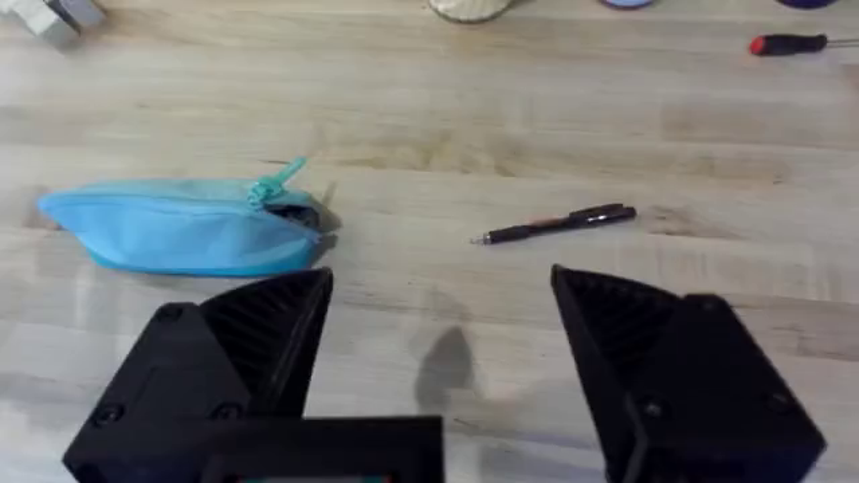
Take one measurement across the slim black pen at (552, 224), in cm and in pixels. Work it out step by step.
Real size ≈ 14.3 cm
Endpoints: (472, 241), (636, 208)
Apparent size = √((636 - 472)² + (241 - 208)²) = 167 px
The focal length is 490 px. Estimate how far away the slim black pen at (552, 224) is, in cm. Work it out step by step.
Distance from the camera = focal length × real size / apparent size = 490 × 14.3 / 167 = 42.0 cm
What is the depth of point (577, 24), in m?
0.499
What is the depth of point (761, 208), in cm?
41.9
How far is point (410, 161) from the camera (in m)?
0.470
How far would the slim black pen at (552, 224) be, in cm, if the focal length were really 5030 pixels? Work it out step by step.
Distance from the camera = focal length × real size / apparent size = 5030 × 14.3 / 167 = 430.7 cm
